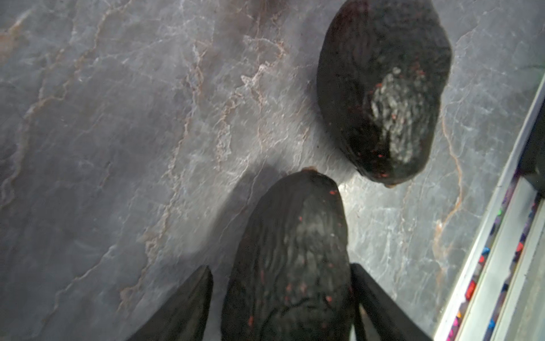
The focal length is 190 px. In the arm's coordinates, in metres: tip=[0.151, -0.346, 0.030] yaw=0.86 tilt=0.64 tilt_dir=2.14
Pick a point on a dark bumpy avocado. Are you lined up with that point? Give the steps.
Dark bumpy avocado: pixel (387, 53)
Spot straight below the gripper: (273, 279)
Gap right in the image: about 0.042 m
Gap up in the image: about 0.093 m
Image right, in the arm's axes = (cos(yaw), sin(yaw)) = (cos(0.86), sin(0.86)) = (0.652, 0.758)
Image up, in the arm's axes = (-sin(yaw), cos(yaw)) = (-0.758, 0.652)
Move = gap right * image right + gap up * image up = 0.042 * (0.652, 0.758) + 0.093 * (-0.758, 0.652) = (-0.043, 0.092) m
New position = tip + move = (0.151, -0.346) + (-0.043, 0.092) = (0.108, -0.254) m
Length of the move = sqrt((-0.043)^2 + 0.092^2) = 0.102 m
Lined up (within 0.02 m)? 0.102 >= 0.02, so no
